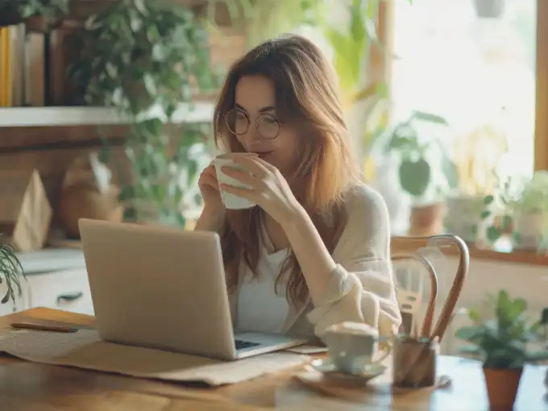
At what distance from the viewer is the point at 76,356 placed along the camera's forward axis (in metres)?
2.78

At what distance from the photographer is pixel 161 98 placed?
521 cm

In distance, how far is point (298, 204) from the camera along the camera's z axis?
3.00m

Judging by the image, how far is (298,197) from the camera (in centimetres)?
342

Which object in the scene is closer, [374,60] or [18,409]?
[18,409]

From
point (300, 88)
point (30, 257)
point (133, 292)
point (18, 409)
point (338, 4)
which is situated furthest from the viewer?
point (338, 4)

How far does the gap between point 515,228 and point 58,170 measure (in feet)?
5.28

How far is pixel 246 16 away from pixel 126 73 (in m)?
0.71

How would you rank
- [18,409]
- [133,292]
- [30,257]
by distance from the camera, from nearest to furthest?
[18,409]
[133,292]
[30,257]

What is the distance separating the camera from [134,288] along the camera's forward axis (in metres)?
2.80

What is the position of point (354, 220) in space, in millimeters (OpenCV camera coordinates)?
(174, 32, 3256)

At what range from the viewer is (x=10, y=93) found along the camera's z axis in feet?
15.7

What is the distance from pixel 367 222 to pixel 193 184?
2.35m

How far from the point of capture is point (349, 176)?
3.45 m

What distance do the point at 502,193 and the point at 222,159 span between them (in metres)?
2.25

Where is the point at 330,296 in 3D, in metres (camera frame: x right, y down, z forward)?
(0.11, 0.17, 2.89)

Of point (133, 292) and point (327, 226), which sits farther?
point (327, 226)

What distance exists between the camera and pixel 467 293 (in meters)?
5.07

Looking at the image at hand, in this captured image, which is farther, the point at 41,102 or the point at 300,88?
the point at 41,102

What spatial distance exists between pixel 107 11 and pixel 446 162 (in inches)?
50.5

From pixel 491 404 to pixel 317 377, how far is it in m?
0.36

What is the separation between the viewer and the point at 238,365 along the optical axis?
265cm

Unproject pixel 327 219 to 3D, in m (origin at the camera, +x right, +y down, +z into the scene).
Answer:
(0.12, 0.03, 3.35)
